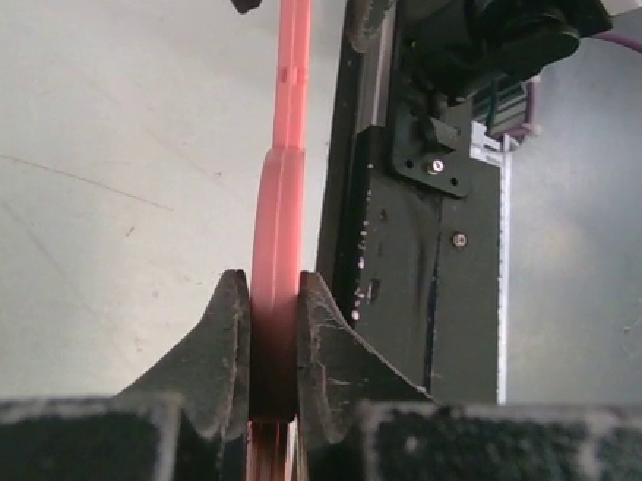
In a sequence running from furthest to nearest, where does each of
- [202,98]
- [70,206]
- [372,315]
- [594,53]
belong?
1. [594,53]
2. [372,315]
3. [202,98]
4. [70,206]

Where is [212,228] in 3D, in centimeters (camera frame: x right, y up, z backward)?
(-6.2, 0.7, -35.4)

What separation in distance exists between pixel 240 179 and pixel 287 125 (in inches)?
8.56

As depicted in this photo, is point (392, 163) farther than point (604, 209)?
No

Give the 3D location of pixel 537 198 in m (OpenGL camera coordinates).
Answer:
(0.170, 0.034, -0.505)

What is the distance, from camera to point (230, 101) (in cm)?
37.7

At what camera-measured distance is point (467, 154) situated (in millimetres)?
462

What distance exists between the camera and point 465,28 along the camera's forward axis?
0.399 metres

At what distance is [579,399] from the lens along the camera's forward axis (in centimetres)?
47.7

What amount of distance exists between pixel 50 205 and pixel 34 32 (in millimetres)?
95

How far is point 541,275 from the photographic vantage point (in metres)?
0.487

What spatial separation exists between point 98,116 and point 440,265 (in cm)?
23.9

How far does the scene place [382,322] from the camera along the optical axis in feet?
1.311

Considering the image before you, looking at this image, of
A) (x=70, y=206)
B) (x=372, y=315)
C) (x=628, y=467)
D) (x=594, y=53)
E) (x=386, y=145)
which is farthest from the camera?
(x=594, y=53)

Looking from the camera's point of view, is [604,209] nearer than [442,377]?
No

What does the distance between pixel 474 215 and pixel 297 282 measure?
349 mm

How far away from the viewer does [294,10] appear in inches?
6.36

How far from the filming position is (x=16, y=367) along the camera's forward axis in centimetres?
28.7

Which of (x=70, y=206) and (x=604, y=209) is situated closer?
(x=70, y=206)

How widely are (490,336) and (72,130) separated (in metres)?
0.300

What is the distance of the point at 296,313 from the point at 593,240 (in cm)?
47.7

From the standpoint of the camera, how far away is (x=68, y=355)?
0.300m

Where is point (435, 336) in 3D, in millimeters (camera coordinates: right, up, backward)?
(73, -62, -415)
